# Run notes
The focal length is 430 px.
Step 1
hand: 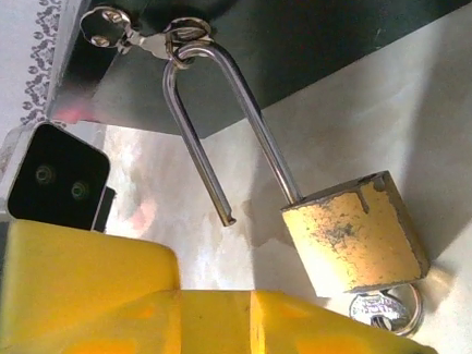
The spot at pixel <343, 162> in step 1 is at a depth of 0.140 metres.
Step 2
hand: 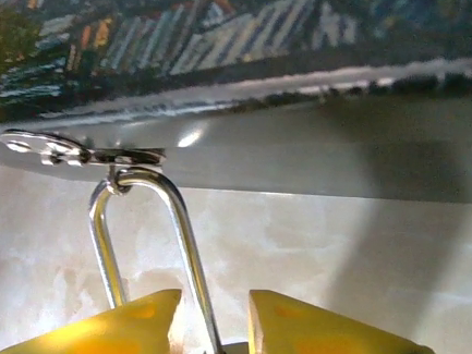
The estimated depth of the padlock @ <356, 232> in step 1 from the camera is 0.107 metres.
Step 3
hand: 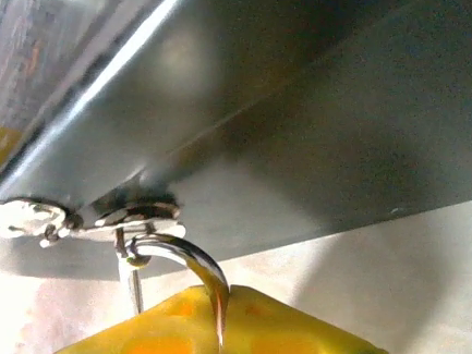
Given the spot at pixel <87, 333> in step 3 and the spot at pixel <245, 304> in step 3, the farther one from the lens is the spot at pixel <87, 333> in step 3.
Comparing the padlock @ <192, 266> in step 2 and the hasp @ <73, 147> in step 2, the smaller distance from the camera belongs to the hasp.
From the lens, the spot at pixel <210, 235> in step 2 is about 0.155 metres away.
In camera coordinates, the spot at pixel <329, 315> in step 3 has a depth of 0.116 metres.
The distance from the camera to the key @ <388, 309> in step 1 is 0.119 metres.
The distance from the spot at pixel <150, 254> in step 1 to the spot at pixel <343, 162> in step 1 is 0.072 metres.
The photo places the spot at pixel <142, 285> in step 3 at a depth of 0.196 metres.
